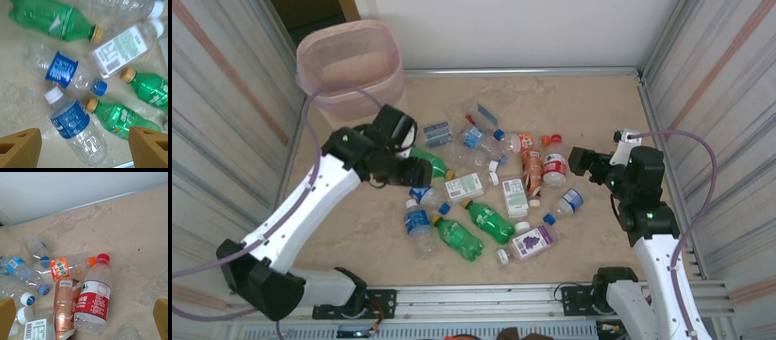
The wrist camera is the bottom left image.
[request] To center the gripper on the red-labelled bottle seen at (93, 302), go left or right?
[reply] Right.
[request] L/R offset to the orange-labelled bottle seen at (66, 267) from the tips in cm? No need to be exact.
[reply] 4 centimetres left.
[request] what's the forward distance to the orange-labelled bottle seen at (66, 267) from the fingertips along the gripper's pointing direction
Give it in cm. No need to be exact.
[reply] 21 centimetres.
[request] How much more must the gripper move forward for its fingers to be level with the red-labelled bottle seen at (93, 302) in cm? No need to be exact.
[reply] 12 centimetres.
